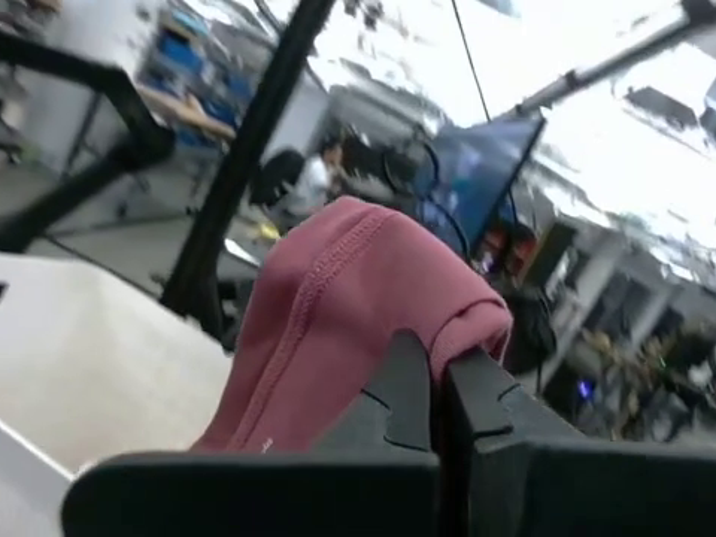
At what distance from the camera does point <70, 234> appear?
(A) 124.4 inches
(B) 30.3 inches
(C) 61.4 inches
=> A
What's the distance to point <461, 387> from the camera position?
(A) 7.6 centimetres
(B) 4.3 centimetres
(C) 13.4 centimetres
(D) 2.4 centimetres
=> A
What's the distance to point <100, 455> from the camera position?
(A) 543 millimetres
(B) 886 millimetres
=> A
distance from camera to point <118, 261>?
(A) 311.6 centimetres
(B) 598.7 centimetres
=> A
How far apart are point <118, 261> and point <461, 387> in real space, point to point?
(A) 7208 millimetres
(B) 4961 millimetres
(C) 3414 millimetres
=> C
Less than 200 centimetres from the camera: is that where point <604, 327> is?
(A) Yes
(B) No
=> B
